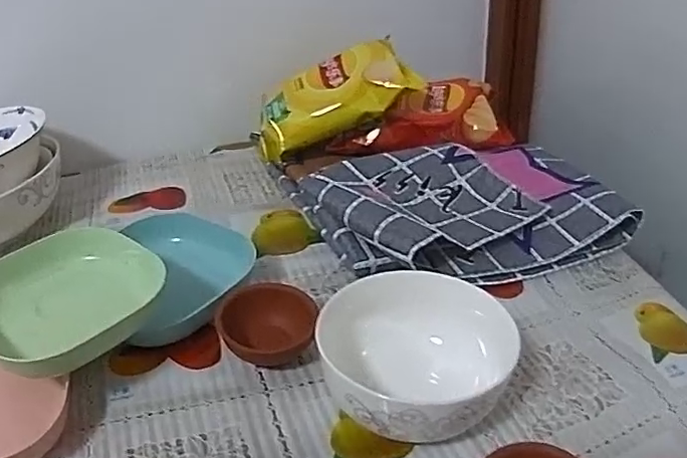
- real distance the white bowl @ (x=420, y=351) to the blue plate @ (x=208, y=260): 20cm
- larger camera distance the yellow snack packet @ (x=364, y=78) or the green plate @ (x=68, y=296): the yellow snack packet
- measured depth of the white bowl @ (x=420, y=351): 42cm
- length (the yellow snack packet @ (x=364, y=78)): 17cm
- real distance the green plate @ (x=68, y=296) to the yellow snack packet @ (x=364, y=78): 37cm
